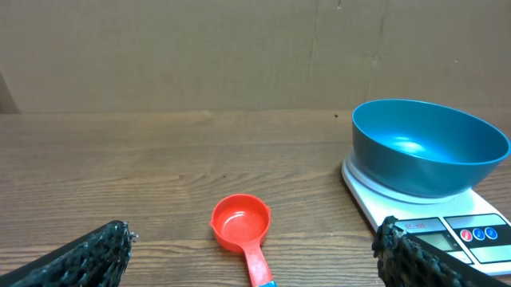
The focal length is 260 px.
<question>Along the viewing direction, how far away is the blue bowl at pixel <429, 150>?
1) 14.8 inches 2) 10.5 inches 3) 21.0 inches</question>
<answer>1)</answer>
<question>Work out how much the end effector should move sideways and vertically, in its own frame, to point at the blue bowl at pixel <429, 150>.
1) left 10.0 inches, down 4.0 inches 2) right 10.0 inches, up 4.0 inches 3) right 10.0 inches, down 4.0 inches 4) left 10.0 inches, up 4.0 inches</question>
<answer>3)</answer>
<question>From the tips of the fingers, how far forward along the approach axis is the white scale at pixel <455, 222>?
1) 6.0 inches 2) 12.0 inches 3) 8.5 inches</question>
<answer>1)</answer>
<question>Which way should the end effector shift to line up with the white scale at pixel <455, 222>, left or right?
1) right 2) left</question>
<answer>1)</answer>
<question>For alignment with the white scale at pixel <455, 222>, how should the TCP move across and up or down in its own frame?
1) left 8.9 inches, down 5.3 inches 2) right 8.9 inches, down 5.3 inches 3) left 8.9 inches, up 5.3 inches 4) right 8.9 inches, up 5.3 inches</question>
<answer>2)</answer>
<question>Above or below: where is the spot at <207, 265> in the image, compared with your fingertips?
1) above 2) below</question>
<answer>2)</answer>
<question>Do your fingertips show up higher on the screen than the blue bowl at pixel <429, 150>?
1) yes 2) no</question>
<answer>2)</answer>
